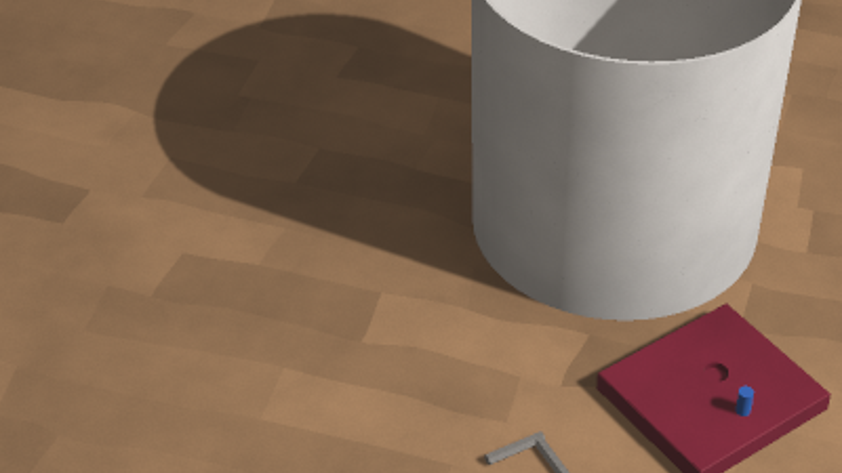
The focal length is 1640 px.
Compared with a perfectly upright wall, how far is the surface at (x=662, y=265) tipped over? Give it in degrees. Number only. 0
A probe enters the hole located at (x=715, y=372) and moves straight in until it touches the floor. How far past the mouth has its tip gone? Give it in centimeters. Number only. 0.3
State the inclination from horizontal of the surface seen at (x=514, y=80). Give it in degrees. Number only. 90
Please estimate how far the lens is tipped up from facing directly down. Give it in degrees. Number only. 47
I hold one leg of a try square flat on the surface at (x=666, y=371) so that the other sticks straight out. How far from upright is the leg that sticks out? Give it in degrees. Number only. 0
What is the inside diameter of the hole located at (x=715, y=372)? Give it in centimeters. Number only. 1.0
